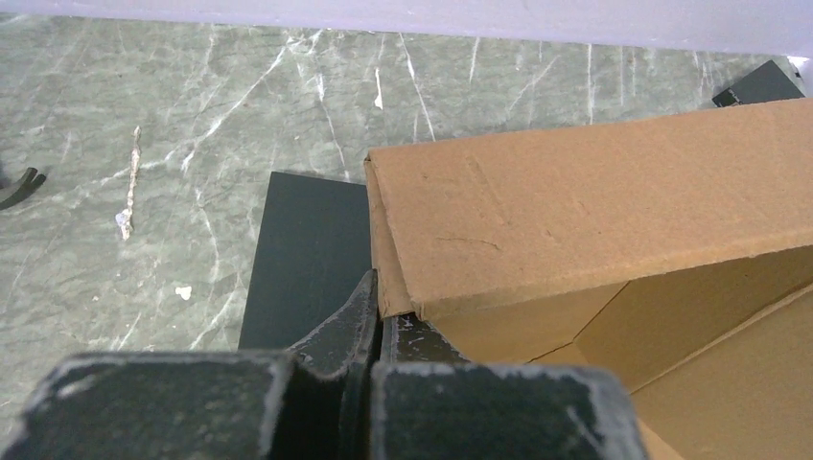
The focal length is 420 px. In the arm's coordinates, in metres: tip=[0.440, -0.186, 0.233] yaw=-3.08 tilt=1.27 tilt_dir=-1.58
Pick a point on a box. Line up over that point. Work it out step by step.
Box: at (596, 244)
Spot straight below the gripper: (388, 281)
Offset right in the image ≈ 0.048 m
Offset up in the image ≈ 0.000 m
Image right, in the arm's axes = (cos(yaw), sin(yaw)) = (cos(-3.08), sin(-3.08)) = (-0.998, -0.062)
Image up, in the arm's axes = (-sin(yaw), cos(yaw)) = (0.062, -0.998)
Move = offset right × image right + offset up × image up = 0.048 × (-0.998, -0.062) + 0.000 × (0.062, -0.998) = (-0.048, -0.003) m
New position = tip + move = (0.440, -0.186) + (-0.048, -0.003) = (0.392, -0.189) m
Distance to move = √((-0.048)² + (-0.003)²) = 0.048 m
Already lined up (within 0.02 m)? 0.048 ≥ 0.02, so no
